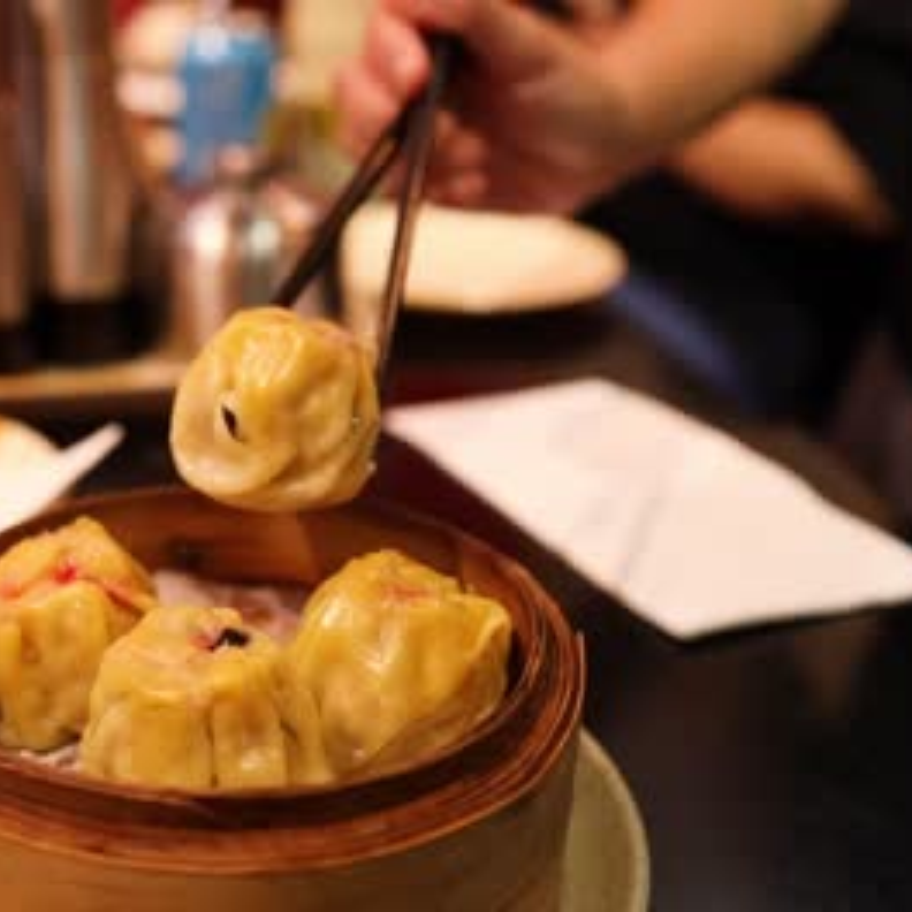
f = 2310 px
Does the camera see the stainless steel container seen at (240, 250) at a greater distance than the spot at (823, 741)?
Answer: yes
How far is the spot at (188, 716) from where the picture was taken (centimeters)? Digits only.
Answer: 43.6
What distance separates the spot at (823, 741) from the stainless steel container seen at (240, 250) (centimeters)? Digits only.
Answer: 27.9
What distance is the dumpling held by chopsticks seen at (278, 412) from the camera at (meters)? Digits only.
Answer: 0.474
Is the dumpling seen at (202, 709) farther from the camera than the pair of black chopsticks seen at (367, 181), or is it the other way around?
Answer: pair of black chopsticks
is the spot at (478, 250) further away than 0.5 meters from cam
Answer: yes
